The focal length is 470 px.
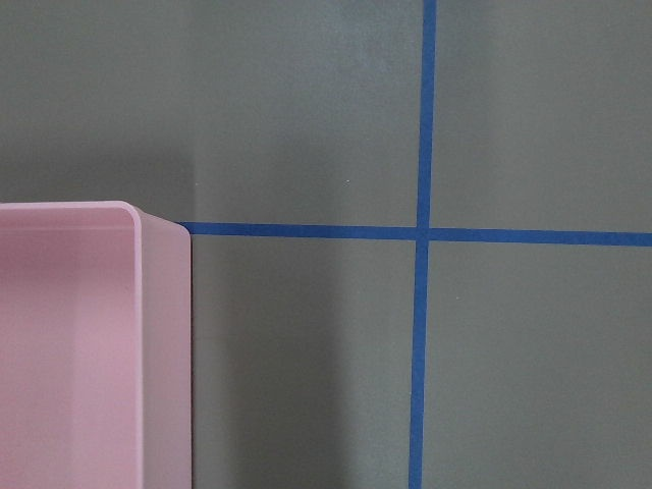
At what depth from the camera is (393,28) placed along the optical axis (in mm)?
377

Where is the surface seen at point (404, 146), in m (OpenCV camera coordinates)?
(0.062, -0.077, 0.375)

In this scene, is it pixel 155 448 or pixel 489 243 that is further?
pixel 489 243

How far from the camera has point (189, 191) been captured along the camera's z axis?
1.285 feet

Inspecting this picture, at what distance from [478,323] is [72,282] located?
33.5 cm

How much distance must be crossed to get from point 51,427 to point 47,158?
0.229 metres

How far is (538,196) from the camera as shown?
0.365 meters

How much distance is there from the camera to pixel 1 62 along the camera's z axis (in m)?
0.410

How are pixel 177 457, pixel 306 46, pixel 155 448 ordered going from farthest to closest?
pixel 306 46 → pixel 177 457 → pixel 155 448

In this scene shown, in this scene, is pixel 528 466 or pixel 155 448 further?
pixel 528 466

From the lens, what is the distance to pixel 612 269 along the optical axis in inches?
14.14

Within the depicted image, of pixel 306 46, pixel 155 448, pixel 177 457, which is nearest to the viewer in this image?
pixel 155 448

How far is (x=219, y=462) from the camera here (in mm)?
387

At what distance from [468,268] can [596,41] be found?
0.659 feet

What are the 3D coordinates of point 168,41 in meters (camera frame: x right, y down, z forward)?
(-0.133, -0.169, 0.395)

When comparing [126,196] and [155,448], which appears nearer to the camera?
[155,448]

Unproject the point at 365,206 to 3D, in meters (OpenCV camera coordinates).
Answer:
(0.030, -0.029, 0.377)

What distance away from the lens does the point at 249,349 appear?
38.5 centimetres

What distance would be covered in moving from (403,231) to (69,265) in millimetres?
281

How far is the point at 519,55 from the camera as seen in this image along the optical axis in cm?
36.7

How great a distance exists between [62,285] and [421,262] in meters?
0.300

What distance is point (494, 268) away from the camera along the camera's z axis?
36.7 cm

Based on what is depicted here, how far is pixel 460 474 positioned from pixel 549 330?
0.132 metres
